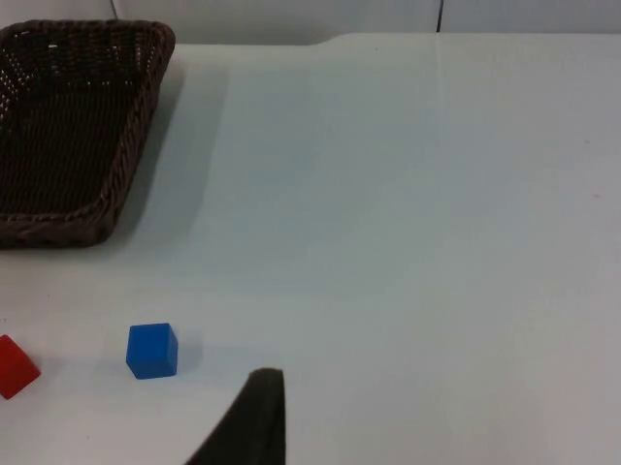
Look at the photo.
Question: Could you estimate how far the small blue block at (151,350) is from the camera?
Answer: Approximately 41.6 cm.

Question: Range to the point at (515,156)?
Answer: Approximately 57.3 cm.

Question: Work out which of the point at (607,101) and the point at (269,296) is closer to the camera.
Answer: The point at (269,296).

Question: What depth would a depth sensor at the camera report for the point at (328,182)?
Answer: Approximately 55.9 cm.

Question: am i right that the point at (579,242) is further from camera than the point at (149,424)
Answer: Yes.

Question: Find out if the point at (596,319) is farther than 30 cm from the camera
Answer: Yes.

